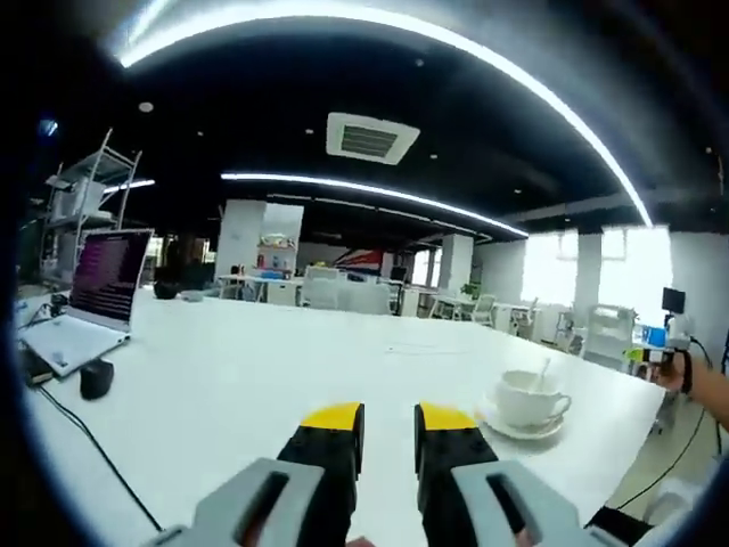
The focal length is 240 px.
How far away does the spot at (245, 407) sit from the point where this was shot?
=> 25.5 cm.
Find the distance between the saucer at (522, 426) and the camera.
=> 25.1 cm.
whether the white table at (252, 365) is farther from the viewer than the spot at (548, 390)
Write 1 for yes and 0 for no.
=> 1
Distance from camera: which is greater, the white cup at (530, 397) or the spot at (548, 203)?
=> Looks like the spot at (548, 203).
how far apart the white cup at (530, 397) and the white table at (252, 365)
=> Just about 45.7 cm.
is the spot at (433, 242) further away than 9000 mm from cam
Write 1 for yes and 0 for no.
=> 0
